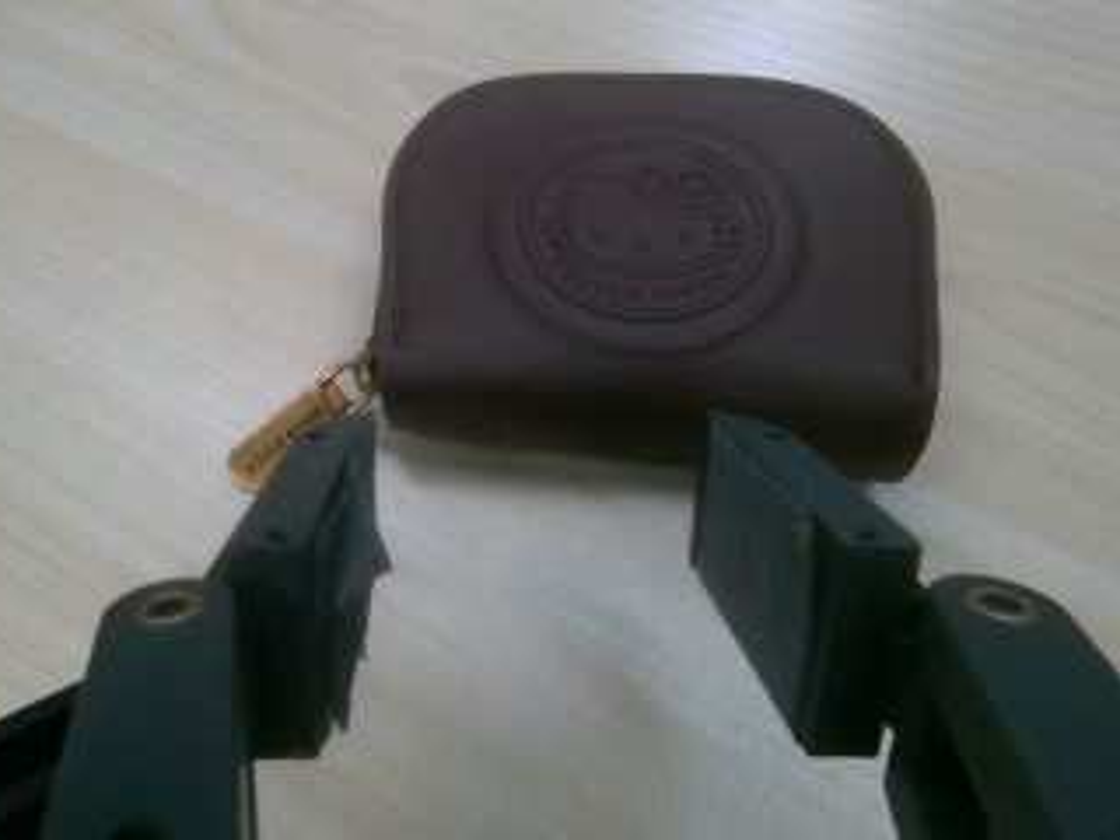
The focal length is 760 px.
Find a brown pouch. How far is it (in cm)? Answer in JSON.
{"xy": [656, 232], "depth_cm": 14.5}
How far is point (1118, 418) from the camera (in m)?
0.153
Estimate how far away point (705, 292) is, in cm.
13.8
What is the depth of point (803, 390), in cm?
13.0
